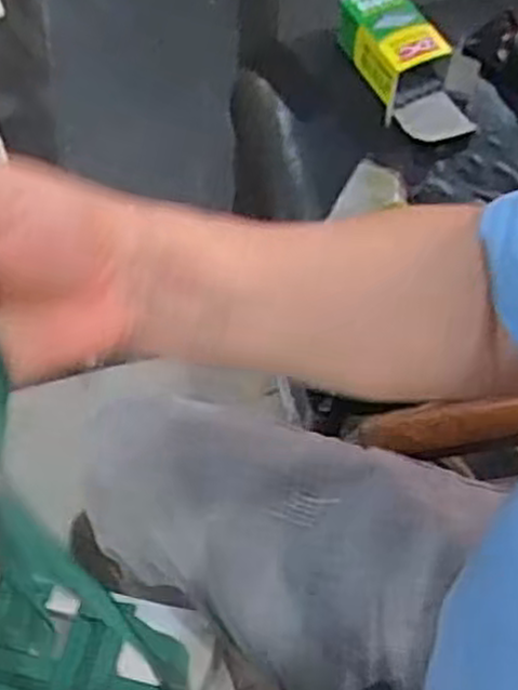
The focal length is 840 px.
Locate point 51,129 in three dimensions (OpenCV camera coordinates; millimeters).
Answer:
(-383, -395, 1578)

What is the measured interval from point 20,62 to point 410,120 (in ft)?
3.142

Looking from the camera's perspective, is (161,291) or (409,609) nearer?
(161,291)

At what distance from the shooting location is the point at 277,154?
2.893ft

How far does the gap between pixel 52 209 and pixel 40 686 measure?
17.49 inches

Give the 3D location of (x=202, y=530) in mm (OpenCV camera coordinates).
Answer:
(-41, 136, 600)

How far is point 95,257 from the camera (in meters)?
0.344

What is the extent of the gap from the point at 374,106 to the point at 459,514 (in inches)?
19.06

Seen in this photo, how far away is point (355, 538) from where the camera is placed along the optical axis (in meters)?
0.545

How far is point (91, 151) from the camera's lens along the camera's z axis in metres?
1.609

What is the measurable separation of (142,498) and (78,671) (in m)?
0.153

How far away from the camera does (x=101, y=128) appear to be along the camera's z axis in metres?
1.582

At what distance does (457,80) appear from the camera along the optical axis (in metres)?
0.872

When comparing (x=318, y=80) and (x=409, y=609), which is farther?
(x=318, y=80)

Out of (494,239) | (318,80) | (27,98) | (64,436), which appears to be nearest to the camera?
(494,239)

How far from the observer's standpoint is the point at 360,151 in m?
0.854

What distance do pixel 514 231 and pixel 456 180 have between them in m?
0.433

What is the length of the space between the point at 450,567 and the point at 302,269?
0.783 ft

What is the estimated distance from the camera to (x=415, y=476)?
583 mm

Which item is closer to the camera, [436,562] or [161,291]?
[161,291]

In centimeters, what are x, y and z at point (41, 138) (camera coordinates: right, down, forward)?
(-40.2, -37.8, 158.2)

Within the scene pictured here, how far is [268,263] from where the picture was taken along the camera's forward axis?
39.2 cm

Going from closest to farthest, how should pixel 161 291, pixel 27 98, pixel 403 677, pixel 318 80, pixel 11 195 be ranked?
pixel 11 195
pixel 161 291
pixel 403 677
pixel 318 80
pixel 27 98
